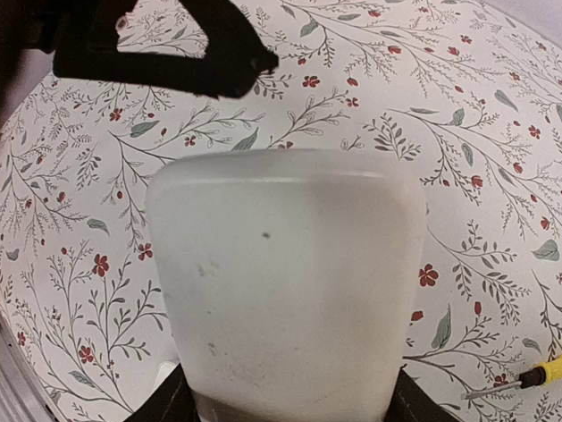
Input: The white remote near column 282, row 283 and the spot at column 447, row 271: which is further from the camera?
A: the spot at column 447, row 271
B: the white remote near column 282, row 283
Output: A
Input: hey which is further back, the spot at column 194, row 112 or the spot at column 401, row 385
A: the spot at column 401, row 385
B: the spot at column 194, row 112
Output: B
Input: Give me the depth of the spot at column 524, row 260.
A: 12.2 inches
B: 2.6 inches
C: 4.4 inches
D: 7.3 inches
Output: D
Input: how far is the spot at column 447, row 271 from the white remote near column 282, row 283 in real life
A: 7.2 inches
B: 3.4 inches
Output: A
